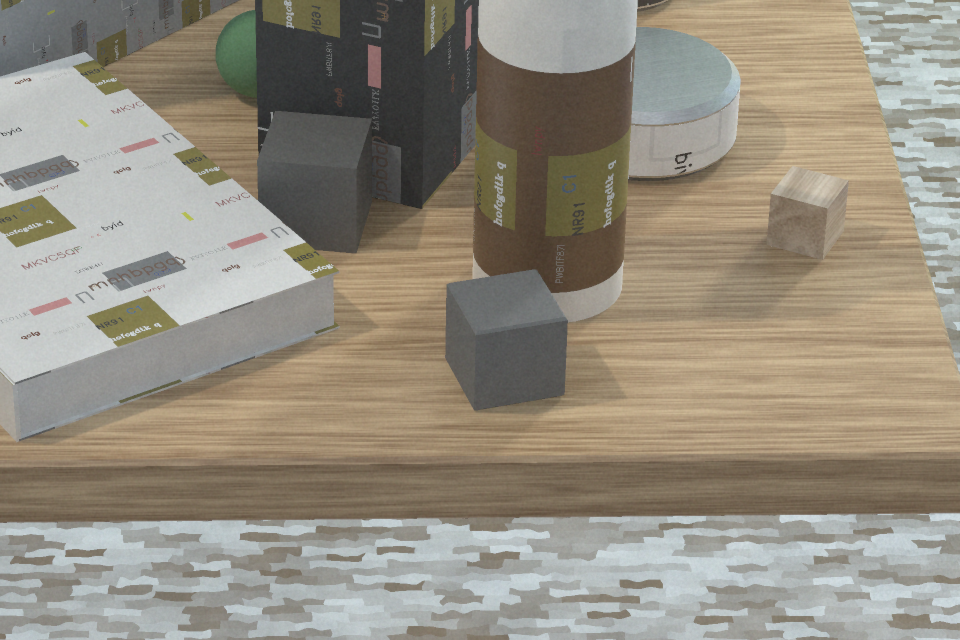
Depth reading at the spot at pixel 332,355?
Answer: 1.27 m
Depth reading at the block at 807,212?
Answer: 1.33 m
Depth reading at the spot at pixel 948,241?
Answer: 3.09 m
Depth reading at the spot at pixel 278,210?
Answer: 1.33 m
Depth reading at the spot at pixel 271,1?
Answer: 1.34 m
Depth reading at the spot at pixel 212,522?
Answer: 2.69 m
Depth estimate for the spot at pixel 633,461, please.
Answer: 1.22 m
